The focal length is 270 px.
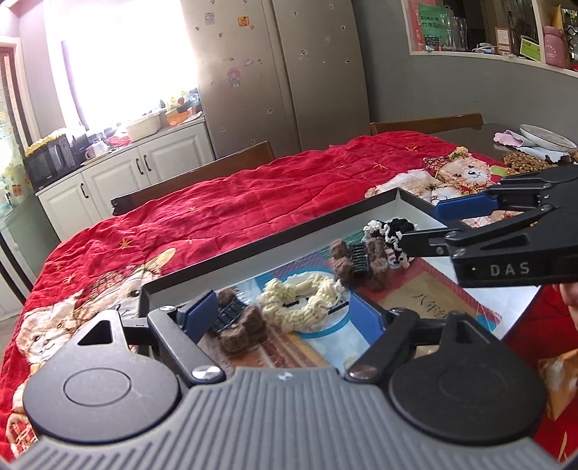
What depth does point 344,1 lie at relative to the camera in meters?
1.06

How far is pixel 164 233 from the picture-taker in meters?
0.41

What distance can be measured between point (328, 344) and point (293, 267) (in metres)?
0.10

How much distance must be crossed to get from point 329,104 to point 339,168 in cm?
103.2

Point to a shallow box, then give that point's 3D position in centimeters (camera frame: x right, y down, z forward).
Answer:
(252,250), at (-3.4, 2.1, 27.5)

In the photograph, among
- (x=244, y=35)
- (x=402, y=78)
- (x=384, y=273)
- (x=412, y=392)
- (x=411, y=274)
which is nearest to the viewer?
(x=412, y=392)

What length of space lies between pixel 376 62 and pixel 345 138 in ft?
1.65

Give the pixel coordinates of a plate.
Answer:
(545,137)

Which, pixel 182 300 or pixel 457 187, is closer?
pixel 182 300

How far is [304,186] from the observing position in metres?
0.44

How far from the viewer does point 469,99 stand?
82.0 centimetres

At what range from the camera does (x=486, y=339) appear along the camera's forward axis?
6.5cm

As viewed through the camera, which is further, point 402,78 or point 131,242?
point 402,78

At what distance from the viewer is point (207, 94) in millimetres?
1141

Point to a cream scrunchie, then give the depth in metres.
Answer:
(303, 306), 0.220 metres

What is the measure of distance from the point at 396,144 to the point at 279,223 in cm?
36.7

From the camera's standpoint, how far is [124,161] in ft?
4.76

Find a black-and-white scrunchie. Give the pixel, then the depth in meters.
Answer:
(388, 235), 0.232 meters

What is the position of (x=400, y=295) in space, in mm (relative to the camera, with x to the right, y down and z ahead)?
(103, 59, 222)

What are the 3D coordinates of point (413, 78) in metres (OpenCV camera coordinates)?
(0.630, -0.751, 1.075)

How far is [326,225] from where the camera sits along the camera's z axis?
295 mm
